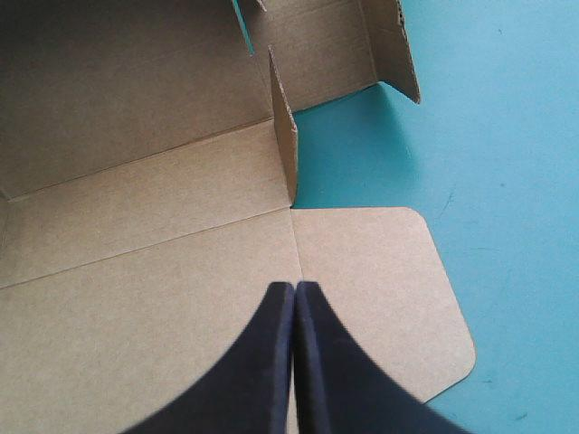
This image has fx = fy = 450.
Q1. How far is the flat panel near [137, 245] away from the surface at [366, 374]?
A1. Approximately 13.4 inches

Q2. If you measured from the camera, would the surface at [312, 101] or the surface at [113, 399] be closer?
A2. The surface at [113, 399]

Q3. Which is farther away in this picture, the surface at [195, 311] or the surface at [274, 150]?
A3. The surface at [274, 150]

Q4. How far into the scene is the surface at [314, 406], counting from the camera?
A4. Approximately 2.6 inches

Q5. Which is further into the scene, the surface at [161, 210] or the surface at [366, 374]?
A5. The surface at [161, 210]

Q6. From the camera, how far is the flat panel near [137, 245]?
A6. Approximately 15.2 inches

Q7. Tell me how far it is between the surface at [113, 399] and the surface at [314, 406].
A7. Approximately 11.9 inches

